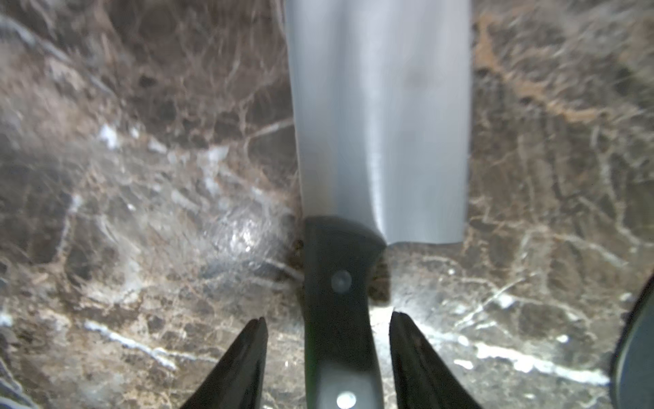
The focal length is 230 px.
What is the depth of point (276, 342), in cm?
11.0
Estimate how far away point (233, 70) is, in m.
0.088
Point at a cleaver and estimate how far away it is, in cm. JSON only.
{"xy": [380, 56], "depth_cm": 8.3}
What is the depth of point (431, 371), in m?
0.066
